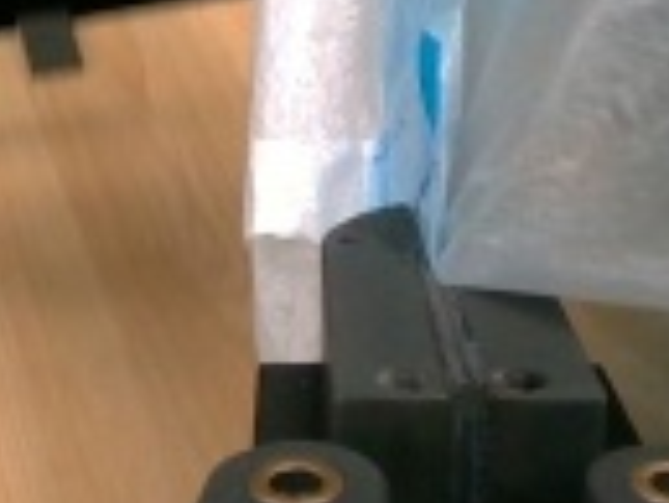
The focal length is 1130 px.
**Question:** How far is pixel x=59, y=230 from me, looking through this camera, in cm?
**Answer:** 35.5 cm

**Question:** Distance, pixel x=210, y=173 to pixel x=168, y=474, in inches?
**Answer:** 5.1 in

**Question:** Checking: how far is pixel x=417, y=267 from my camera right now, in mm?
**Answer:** 109 mm

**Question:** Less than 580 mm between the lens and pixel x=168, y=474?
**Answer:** Yes

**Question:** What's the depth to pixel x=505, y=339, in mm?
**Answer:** 90 mm

